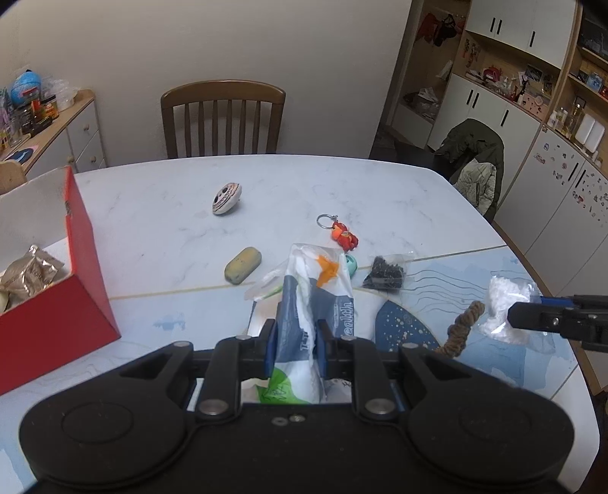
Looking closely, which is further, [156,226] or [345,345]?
[156,226]

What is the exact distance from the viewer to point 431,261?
404 mm

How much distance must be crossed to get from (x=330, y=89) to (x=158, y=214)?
1.041 meters

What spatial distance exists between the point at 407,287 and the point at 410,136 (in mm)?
2831

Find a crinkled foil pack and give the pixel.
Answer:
(28, 272)

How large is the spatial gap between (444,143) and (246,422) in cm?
193.8

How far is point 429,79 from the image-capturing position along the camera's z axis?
2.262 m

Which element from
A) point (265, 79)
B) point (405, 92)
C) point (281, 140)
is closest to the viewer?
point (265, 79)

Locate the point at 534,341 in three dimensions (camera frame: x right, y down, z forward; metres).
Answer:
(0.176, 0.060, 0.149)

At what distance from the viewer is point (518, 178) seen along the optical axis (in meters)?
1.557

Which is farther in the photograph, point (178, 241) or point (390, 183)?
point (390, 183)

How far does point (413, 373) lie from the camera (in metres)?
0.077

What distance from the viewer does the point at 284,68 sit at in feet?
3.166

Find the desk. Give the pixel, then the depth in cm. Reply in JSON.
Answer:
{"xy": [151, 212], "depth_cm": 38.5}

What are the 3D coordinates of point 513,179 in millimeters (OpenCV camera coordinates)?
(1603, -599, 1602)

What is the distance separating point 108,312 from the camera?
0.243 meters

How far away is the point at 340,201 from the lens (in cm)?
46.7

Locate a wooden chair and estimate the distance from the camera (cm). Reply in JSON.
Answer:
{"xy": [223, 91], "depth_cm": 87.5}

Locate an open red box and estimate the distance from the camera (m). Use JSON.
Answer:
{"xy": [72, 274], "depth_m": 0.168}

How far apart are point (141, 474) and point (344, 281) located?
0.531ft

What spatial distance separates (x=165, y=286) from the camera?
1.000 ft
